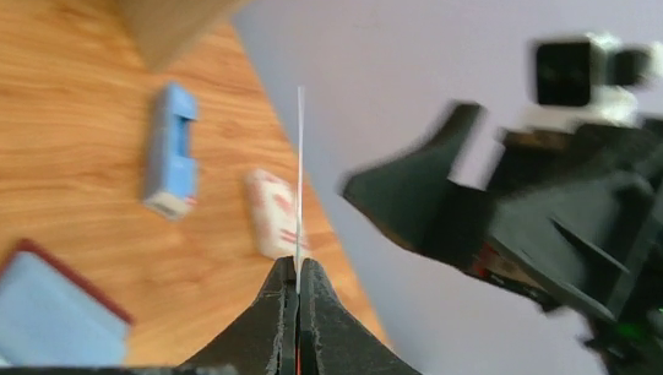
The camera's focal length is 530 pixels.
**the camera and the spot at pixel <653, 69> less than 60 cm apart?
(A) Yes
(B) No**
(A) Yes

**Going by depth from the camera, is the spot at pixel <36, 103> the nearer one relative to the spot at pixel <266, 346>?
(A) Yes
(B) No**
(B) No

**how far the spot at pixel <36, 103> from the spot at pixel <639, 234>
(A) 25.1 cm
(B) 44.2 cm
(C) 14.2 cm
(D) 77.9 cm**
(B) 44.2 cm

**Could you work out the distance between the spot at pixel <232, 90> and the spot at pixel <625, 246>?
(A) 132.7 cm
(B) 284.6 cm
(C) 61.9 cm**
(C) 61.9 cm

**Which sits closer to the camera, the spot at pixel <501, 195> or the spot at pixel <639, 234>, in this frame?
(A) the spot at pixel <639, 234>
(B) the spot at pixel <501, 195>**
(A) the spot at pixel <639, 234>

